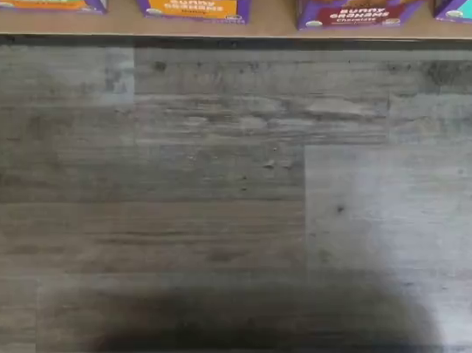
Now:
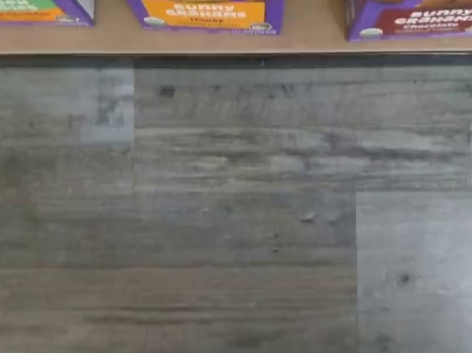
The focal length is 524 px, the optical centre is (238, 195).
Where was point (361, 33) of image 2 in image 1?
[307, 24]
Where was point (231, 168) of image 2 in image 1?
[210, 126]
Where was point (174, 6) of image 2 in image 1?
[171, 1]
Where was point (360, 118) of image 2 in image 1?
[308, 89]
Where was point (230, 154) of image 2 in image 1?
[210, 115]
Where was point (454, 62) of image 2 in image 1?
[378, 47]
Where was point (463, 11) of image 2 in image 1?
[377, 9]
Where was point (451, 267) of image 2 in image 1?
[374, 200]
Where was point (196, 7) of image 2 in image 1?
[187, 2]
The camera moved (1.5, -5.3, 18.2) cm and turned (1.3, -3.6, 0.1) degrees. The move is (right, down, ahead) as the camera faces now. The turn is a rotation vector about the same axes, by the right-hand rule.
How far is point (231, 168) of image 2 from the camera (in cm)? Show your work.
Same point in image 1: (210, 126)
Lens distortion: small
Corrected for the turn = (210, 126) rotated by (-1.3, 3.6, -0.1) degrees = (243, 138)
Disparity in y = 138 - 168 = -30 px
Pixels from centre = 138 - 195 = -57 px
Depth = (focal length * move down - pixels from centre * move ahead) / disparity = (524 * (-5.3) - (-57) * 18.2) / (-30) = (-2777.2 - (-1037.4)) / (-30) = -1739.8 / (-30) = 58.0 cm
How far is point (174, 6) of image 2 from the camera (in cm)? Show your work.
Same point in image 1: (171, 1)
Lens distortion: small
Corrected for the turn = (171, 1) rotated by (-1.3, 3.6, -0.1) degrees = (204, 16)
Disparity in x = 204 - 174 = 30 px
Pixels from centre = 204 - 238 = -34 px
Depth = (focal length * move right - pixels from centre * move ahead) / disparity = (524 * 1.5 - (-34) * 18.2) / 30 = (786 - (-618.8)) / 30 = 1404.8 / 30 = 46.8 cm
